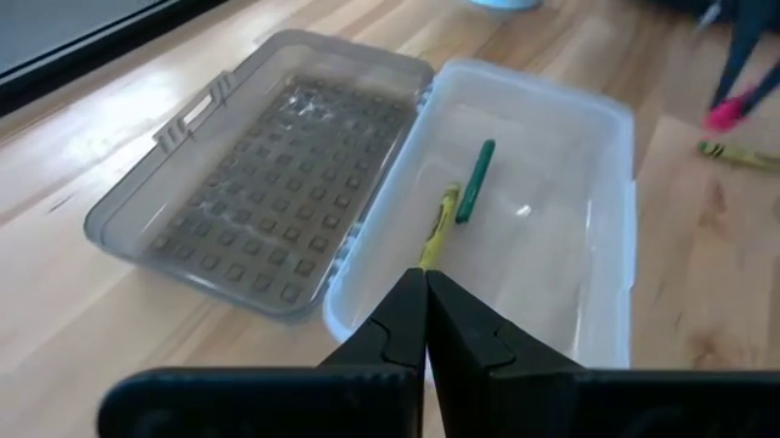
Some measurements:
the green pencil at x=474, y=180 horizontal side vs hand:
Right.
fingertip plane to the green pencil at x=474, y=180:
6.2 in.
